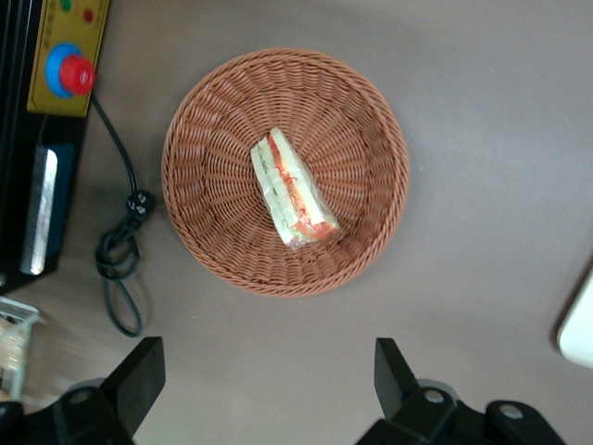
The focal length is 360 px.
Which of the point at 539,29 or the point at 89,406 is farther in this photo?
the point at 539,29

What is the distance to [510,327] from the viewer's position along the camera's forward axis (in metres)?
0.506

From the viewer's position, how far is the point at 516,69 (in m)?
0.430

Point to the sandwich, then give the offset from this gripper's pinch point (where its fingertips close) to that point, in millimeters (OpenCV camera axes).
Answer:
(293,197), offset (6, -84, 216)

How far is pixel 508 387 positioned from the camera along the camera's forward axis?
0.527 metres

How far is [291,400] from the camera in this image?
558mm

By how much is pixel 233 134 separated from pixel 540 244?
0.430 meters

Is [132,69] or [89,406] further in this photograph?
[132,69]

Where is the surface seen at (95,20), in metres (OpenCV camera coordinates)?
(-0.237, -0.241, 0.417)

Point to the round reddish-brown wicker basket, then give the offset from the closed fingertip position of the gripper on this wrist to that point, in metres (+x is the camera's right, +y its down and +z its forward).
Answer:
(208, 213), offset (-0.109, -0.070, 0.314)

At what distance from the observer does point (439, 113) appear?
0.447m

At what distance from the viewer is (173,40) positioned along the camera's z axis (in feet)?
1.467

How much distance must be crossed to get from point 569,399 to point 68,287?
76.1 centimetres

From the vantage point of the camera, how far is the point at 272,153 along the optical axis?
42.0cm

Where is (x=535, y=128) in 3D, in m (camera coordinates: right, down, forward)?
(0.293, -0.123, 0.443)

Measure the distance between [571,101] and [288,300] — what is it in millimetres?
440

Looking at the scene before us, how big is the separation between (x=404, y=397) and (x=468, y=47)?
44.8 centimetres

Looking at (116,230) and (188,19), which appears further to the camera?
(116,230)

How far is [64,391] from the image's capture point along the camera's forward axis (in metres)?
0.584
